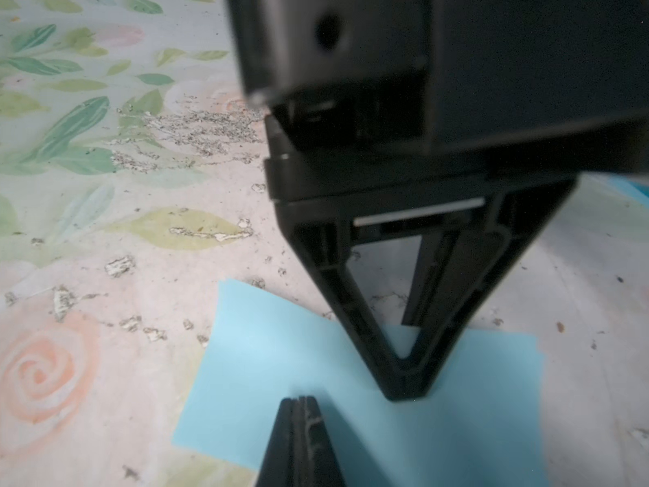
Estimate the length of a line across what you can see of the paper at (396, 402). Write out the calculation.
Actual size ~ 13.1 cm
Edge pixels: (200, 367), (539, 429)
Size in the image = sqrt((539 - 200)**2 + (429 - 367)**2) = 345 px
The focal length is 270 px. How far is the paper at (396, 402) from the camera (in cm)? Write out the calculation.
Distance from the camera = focal length * actual size / size in the image = 270 * 13.1 / 345 = 10.3 cm
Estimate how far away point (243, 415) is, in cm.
9.9
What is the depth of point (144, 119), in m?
0.182
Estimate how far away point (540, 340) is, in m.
0.122
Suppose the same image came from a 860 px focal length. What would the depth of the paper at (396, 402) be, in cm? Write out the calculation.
Distance from the camera = focal length * actual size / size in the image = 860 * 13.1 / 345 = 32.7 cm
